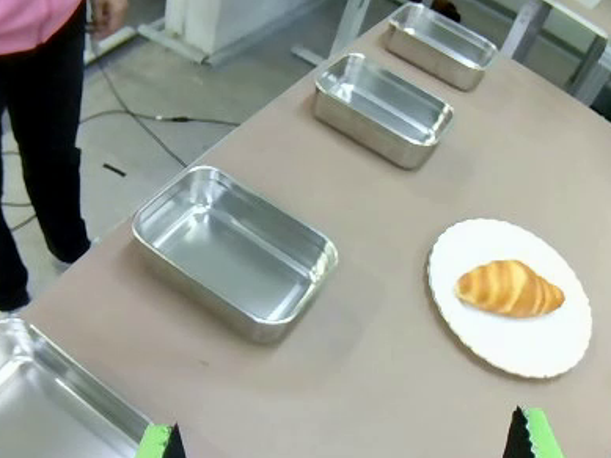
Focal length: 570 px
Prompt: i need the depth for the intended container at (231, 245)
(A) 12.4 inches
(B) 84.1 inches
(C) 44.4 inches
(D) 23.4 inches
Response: D

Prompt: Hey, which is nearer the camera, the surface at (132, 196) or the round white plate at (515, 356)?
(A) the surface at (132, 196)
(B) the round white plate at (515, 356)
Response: B

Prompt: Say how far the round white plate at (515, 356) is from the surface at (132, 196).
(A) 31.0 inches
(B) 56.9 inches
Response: B

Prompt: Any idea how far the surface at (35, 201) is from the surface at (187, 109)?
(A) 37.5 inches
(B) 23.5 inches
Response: A

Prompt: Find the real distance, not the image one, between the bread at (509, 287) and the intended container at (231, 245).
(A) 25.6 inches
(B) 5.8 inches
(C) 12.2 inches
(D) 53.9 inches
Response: C

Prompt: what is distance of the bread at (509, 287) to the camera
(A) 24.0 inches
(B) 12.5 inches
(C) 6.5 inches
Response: A

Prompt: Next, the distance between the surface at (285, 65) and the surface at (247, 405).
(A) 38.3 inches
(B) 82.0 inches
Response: B

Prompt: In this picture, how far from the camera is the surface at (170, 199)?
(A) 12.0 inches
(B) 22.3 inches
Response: B

